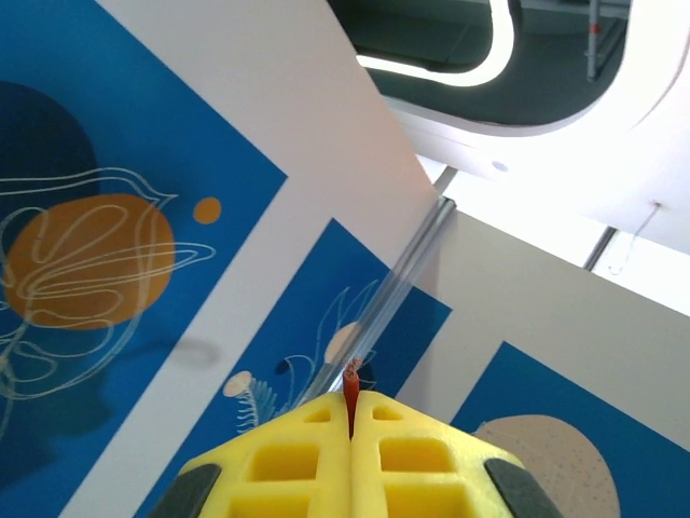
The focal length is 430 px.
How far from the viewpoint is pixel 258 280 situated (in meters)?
0.614

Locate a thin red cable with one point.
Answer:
(350,378)

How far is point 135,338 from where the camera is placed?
1.663 feet

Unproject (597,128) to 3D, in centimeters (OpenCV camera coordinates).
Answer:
(126.7, -65.0, 211.1)

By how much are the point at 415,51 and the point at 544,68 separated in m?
0.794

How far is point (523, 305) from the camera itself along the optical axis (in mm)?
782

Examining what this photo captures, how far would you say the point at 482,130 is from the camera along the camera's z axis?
2.778 metres

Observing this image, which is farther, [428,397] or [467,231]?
[467,231]

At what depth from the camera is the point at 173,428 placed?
0.622 m

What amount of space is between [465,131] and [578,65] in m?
0.797

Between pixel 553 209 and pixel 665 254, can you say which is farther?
pixel 553 209

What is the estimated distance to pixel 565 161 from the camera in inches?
98.80

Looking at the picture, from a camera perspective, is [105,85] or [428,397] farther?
[428,397]

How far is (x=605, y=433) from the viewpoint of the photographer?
2.172ft

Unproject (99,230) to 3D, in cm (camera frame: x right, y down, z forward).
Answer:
(-24.6, -2.8, 42.1)

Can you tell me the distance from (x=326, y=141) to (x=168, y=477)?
572 mm

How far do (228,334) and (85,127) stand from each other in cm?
33.8

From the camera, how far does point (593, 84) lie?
2090 millimetres
